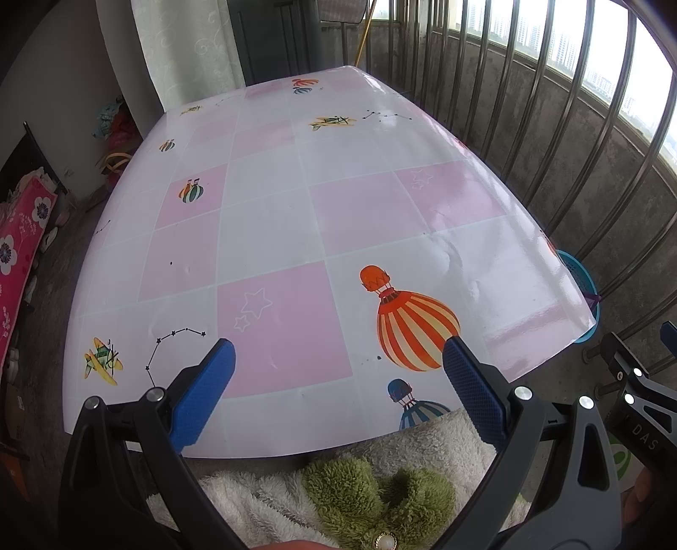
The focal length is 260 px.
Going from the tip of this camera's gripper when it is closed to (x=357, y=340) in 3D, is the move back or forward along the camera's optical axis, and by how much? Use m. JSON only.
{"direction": "forward", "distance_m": 0.049}

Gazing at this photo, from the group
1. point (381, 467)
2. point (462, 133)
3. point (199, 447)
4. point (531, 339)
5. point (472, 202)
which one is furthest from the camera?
point (462, 133)

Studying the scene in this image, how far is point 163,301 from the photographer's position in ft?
0.66

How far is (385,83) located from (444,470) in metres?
1.97

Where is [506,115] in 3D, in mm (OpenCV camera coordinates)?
(659, -611, 737)

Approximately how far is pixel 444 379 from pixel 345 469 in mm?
123

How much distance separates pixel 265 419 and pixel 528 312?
0.22 metres

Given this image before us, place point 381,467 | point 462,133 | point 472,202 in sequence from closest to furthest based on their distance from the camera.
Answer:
point 381,467 < point 472,202 < point 462,133

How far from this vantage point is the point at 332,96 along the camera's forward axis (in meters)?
0.43

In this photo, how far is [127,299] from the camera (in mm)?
204

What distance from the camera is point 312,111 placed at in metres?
0.39

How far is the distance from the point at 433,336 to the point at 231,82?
41.55 inches

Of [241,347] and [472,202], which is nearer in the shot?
[241,347]

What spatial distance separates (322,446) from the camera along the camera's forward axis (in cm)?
14.1

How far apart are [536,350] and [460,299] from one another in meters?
0.08

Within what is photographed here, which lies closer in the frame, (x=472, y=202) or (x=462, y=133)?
(x=472, y=202)

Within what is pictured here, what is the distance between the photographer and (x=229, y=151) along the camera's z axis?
33.3 cm

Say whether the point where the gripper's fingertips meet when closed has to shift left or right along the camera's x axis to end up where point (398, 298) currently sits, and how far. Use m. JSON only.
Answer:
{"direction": "right", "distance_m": 0.045}

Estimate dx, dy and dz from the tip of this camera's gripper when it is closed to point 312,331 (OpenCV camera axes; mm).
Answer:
(-20, 10, 54)

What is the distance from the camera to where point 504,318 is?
176mm

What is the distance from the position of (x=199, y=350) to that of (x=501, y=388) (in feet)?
0.66

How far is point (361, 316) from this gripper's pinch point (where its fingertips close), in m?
0.06

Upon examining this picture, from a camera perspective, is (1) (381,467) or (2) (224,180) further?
(2) (224,180)

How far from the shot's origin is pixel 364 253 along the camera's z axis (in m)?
0.22

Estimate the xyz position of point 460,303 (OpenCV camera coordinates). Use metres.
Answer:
(0.094, 0.027, 0.188)

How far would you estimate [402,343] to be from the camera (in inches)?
6.91

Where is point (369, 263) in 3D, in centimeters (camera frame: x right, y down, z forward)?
(2.4, -0.5, 21.4)
